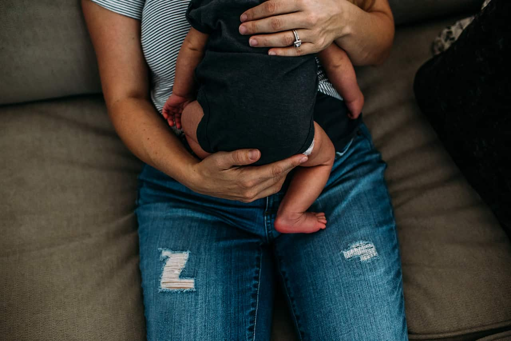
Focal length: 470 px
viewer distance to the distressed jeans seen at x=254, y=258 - 71 centimetres
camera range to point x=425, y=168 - 80 centimetres
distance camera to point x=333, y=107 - 74 centimetres
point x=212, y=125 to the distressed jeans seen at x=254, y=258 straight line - 22 centimetres
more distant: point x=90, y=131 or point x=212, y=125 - Point x=90, y=131
